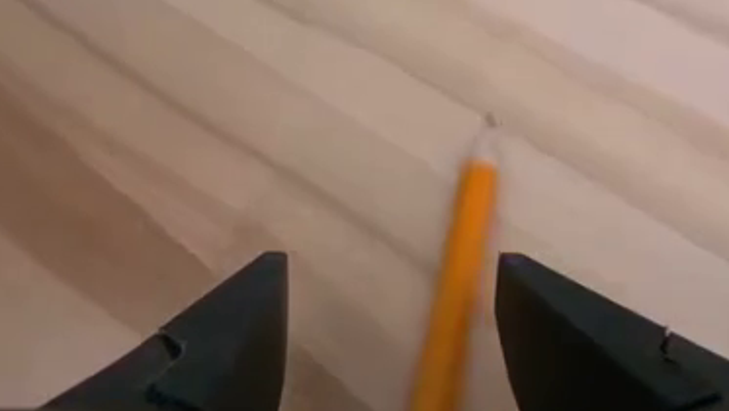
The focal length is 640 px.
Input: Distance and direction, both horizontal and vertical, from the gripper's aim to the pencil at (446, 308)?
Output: 10 mm to the right / 11 mm down
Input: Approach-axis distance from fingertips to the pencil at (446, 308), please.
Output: 8 mm
